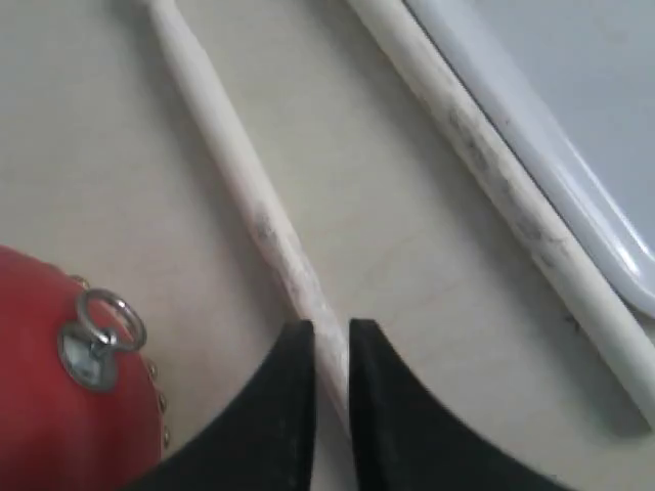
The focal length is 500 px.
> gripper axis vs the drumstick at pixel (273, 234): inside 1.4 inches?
yes
